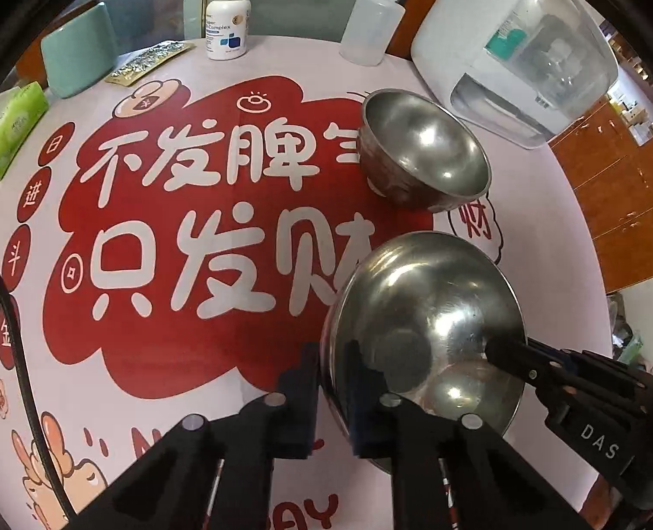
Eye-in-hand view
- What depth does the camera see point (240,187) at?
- 17.8 centimetres, roughly.
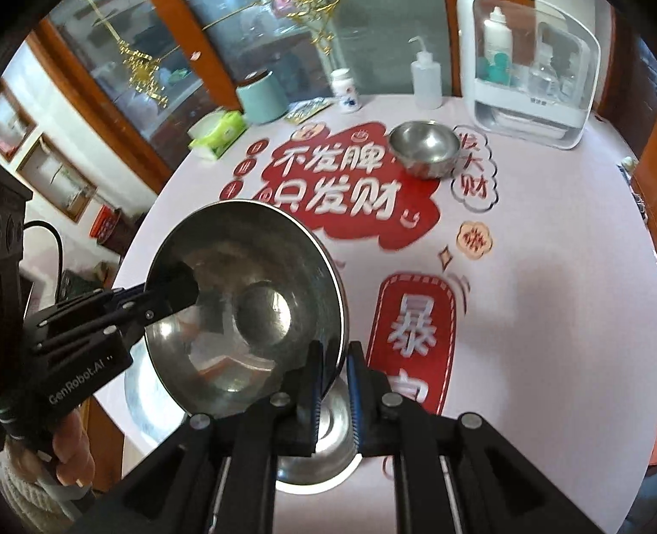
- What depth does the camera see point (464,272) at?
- 28.7 centimetres, roughly.
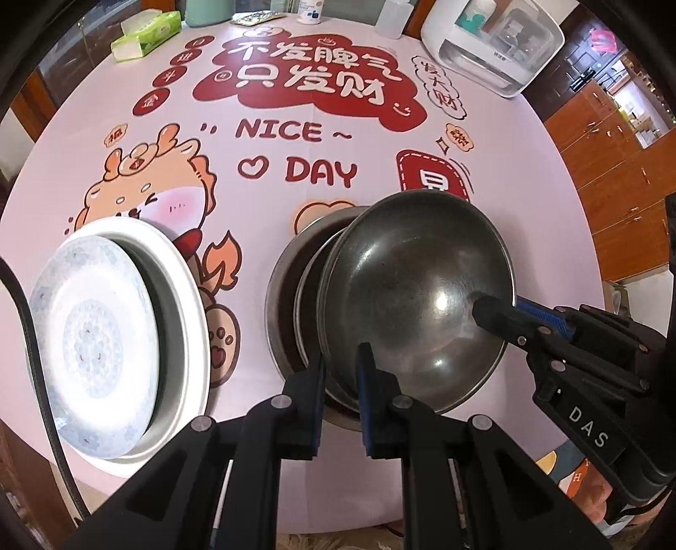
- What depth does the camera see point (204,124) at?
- 21.9 centimetres, roughly.
